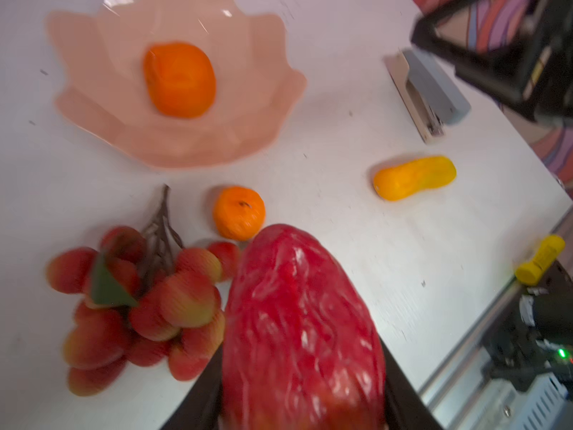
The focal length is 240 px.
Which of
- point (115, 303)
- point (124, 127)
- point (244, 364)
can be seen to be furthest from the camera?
point (124, 127)

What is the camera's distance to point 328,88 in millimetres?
376

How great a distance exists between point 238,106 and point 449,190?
337 mm

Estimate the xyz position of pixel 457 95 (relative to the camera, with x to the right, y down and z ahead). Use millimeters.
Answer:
(252, -163, 342)

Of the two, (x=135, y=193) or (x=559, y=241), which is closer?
(x=135, y=193)

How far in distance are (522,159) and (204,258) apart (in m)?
0.567

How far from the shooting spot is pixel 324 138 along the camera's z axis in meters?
0.347

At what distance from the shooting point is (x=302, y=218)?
0.993ft

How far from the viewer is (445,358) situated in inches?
11.37

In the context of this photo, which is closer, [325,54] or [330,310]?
[330,310]

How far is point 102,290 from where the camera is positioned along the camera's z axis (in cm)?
16.1

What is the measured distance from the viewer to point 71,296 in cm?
23.1

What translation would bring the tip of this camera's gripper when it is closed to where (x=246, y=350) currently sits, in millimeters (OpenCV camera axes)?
(-13, -15, -29)

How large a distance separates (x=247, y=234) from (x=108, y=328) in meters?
0.130

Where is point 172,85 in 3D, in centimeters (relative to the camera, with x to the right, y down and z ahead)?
(-11.6, -12.5, 24.9)

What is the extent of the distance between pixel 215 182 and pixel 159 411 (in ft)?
0.703

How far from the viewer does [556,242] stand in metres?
0.350

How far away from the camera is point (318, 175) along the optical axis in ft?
1.070

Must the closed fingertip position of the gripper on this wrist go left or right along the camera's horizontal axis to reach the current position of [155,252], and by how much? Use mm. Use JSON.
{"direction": "left", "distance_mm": 122}

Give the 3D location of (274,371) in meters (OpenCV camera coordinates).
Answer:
(-0.003, 0.037, 0.062)

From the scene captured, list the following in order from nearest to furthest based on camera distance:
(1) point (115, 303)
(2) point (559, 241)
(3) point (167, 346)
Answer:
(1) point (115, 303)
(3) point (167, 346)
(2) point (559, 241)

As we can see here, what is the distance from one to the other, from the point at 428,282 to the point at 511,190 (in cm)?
24.6

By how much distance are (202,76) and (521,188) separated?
1.735ft

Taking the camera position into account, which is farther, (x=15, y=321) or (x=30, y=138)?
(x=30, y=138)

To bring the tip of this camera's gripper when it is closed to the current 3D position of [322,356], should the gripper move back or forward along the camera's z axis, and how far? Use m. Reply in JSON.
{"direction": "back", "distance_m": 0.031}

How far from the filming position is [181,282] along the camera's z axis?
0.565ft

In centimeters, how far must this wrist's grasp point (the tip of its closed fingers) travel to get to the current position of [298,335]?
3.4
